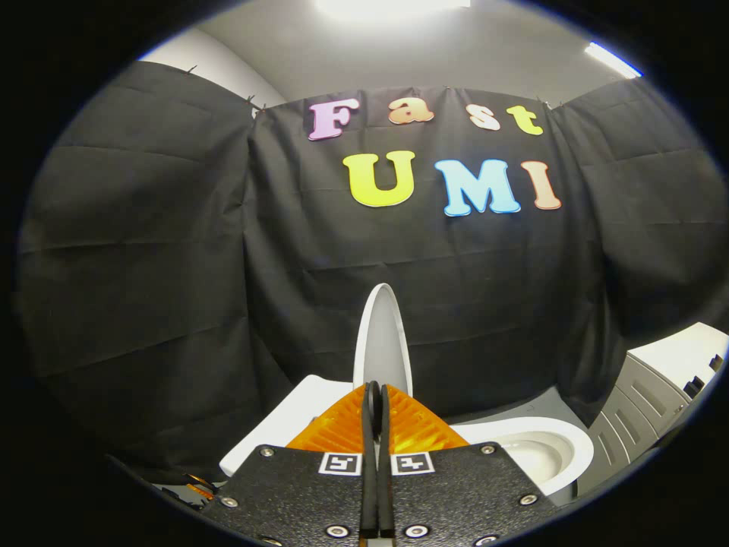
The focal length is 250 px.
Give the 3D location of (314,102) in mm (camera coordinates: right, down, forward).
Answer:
(-321, -1148, 1107)

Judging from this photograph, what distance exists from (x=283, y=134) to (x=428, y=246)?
1.033 meters

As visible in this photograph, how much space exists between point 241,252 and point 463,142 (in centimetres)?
123.3

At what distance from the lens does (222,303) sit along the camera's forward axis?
909 millimetres

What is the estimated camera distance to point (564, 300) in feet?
3.076

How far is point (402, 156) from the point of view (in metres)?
1.042

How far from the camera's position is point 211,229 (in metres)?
0.907

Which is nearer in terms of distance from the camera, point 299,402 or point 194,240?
point 299,402

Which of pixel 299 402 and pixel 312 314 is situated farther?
pixel 312 314

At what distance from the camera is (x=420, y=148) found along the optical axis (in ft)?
3.401

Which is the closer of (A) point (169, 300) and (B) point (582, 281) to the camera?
(A) point (169, 300)

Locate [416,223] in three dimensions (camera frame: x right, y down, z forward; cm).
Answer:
(21.7, -24.3, 101.9)

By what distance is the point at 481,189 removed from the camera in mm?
986

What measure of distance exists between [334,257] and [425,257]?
38.2 centimetres

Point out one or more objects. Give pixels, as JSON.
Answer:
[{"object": "white toilet lid", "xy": [384, 333]}, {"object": "open white bowl", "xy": [547, 449]}]

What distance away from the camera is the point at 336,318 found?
1.036m

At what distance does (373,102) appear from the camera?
1.079 metres

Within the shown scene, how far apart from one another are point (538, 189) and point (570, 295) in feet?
2.082
